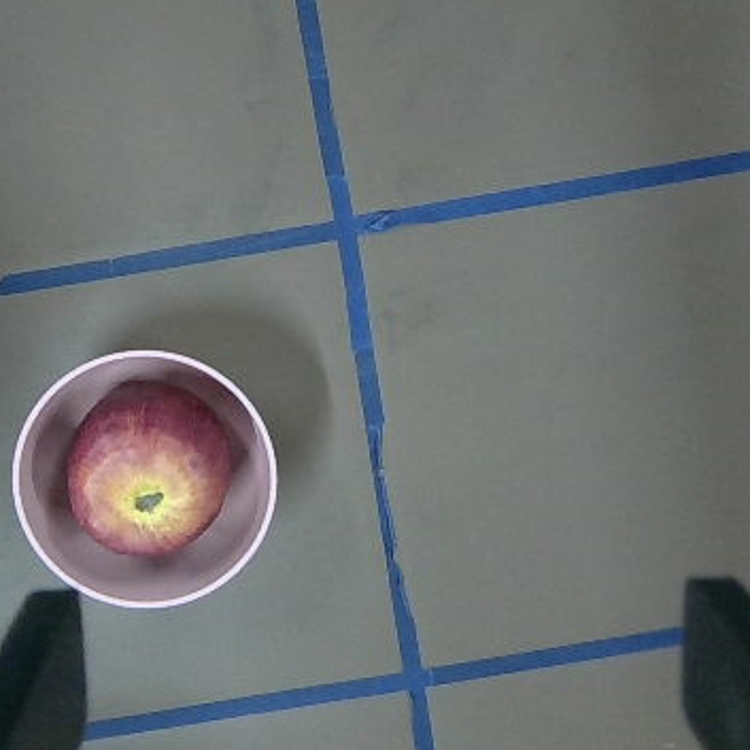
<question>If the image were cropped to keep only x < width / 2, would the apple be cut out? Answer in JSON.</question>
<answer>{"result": "no"}</answer>
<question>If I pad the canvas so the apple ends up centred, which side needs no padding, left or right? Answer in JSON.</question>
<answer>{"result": "right"}</answer>
